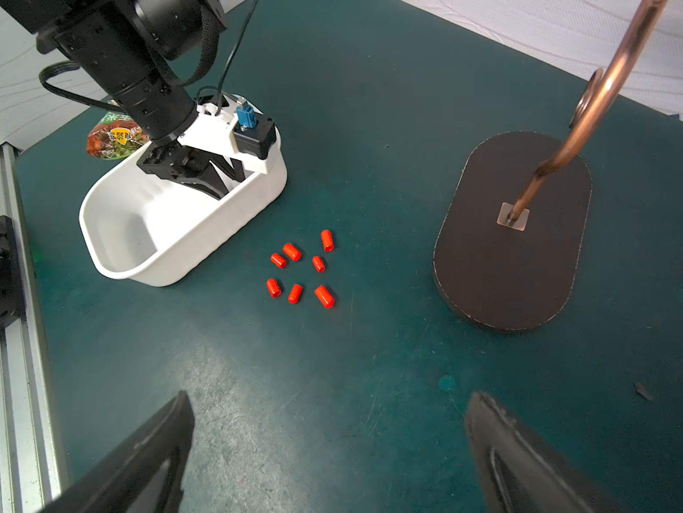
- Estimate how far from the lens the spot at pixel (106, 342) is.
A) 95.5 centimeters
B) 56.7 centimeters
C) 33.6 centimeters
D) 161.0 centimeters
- C) 33.6 centimeters
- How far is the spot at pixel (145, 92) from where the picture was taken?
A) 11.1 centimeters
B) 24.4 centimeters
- B) 24.4 centimeters
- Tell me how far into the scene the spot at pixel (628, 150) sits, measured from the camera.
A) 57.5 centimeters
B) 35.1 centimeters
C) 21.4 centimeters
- B) 35.1 centimeters
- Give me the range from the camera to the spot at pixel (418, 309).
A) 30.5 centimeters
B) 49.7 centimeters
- A) 30.5 centimeters
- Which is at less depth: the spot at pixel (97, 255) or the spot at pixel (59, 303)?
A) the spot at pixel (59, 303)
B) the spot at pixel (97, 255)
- B) the spot at pixel (97, 255)
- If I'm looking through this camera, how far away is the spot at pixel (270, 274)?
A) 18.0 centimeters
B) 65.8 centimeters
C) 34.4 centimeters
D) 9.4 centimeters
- C) 34.4 centimeters
